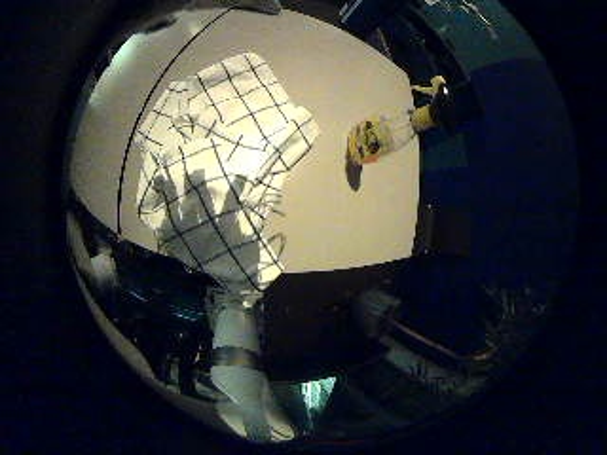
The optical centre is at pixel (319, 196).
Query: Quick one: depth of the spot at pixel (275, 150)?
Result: 21.9 cm.
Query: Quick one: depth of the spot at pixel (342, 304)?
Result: 131.9 cm.
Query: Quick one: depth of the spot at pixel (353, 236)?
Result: 32.4 cm.
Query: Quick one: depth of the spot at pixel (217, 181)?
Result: 18.3 cm.
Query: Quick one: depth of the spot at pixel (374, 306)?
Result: 107.6 cm.
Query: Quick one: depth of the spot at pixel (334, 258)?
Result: 30.0 cm.
